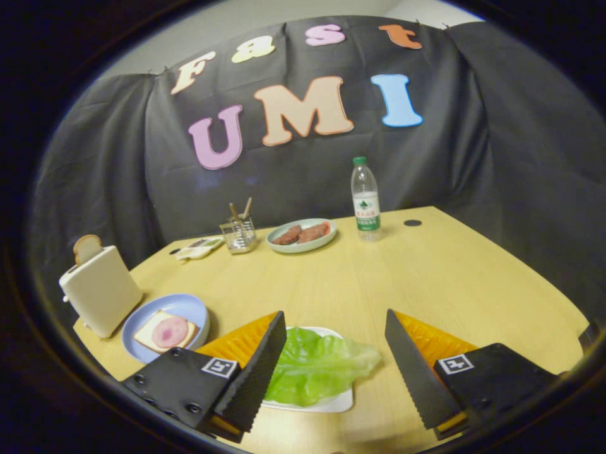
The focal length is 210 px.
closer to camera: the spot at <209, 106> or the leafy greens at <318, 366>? It looks like the leafy greens at <318, 366> is nearer.
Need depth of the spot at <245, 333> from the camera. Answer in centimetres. About 10.8 centimetres.
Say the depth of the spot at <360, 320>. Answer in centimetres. Maybe 25.5 centimetres.
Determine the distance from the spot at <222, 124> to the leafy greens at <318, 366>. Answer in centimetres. About 105.3 centimetres, straight-line.
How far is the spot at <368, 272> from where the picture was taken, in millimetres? That's 372 millimetres.
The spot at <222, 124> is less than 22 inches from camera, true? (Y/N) N
